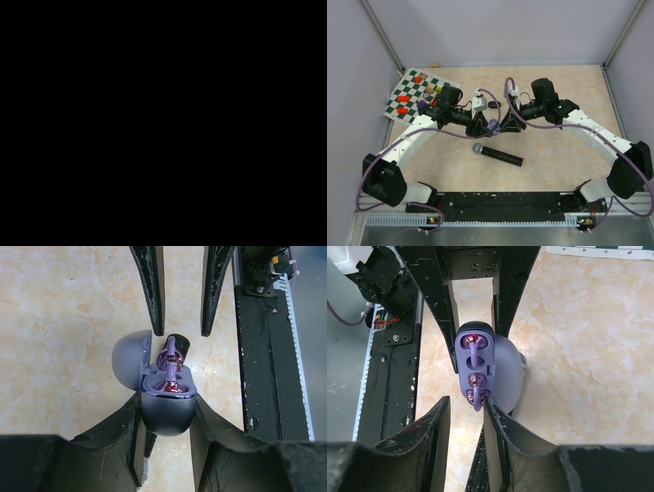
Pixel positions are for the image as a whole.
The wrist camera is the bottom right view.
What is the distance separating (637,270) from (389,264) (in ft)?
1.424

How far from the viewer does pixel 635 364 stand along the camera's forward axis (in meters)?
0.347

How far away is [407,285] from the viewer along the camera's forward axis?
502 millimetres

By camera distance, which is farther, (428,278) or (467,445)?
(467,445)

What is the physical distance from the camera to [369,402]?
0.423 metres

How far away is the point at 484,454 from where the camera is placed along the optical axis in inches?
12.55

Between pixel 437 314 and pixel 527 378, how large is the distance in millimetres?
258

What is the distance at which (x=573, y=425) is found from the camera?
33.7 centimetres

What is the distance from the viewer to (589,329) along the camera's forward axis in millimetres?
382

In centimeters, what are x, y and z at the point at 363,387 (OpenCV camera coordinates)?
(-26.7, 3.9, 44.0)

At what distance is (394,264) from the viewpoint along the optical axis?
38.7 cm

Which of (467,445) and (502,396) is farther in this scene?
(467,445)

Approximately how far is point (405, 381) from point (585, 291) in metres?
0.375

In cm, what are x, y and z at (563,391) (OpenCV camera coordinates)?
(11.4, 3.5, 35.7)

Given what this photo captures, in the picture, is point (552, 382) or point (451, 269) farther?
point (552, 382)

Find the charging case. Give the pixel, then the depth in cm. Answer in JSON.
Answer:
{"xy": [483, 356], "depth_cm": 14.9}

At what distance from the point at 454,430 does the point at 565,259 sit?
0.385 meters

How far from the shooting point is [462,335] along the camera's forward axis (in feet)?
0.467
